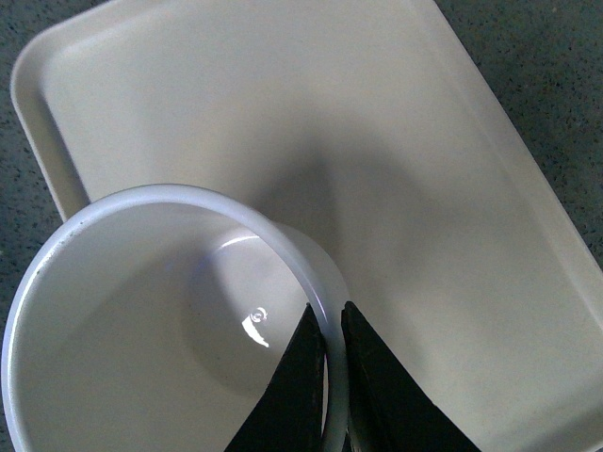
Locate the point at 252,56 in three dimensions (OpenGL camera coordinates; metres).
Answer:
(-0.027, 0.094, -0.202)

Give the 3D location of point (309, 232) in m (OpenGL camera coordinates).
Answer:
(0.004, -0.001, -0.186)

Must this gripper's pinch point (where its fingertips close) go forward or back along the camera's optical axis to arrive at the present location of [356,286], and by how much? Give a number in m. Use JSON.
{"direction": "forward", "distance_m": 0.082}

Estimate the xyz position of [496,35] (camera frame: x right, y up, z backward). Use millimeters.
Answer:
(107, 108, -205)

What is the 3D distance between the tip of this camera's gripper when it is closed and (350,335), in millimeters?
17

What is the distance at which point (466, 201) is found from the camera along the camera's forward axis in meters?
0.190

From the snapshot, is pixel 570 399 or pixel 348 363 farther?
pixel 570 399

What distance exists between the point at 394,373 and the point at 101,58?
0.217 meters

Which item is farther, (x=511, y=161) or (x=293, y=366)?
(x=511, y=161)

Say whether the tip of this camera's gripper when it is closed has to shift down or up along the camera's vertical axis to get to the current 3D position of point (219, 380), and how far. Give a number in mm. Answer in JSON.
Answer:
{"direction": "down", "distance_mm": 43}

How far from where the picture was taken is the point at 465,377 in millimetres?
177

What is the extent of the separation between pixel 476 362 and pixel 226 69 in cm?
19.5

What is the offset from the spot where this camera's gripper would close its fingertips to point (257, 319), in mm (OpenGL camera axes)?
(-28, -17, -67)

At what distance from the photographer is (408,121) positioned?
7.74 inches

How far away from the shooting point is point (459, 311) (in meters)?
0.182

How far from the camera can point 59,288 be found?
101mm

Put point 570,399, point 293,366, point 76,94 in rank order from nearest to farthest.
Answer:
point 293,366, point 570,399, point 76,94

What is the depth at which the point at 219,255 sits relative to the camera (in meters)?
0.168

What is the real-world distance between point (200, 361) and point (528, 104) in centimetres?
21.0

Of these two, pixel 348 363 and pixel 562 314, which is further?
pixel 562 314

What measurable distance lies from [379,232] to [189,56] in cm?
13.8

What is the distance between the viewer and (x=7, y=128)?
0.195 metres

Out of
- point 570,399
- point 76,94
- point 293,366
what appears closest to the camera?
point 293,366

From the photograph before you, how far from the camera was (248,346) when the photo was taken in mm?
167

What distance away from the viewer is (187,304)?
0.166 meters

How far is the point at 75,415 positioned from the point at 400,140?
0.177 meters

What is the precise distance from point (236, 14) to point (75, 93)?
97mm
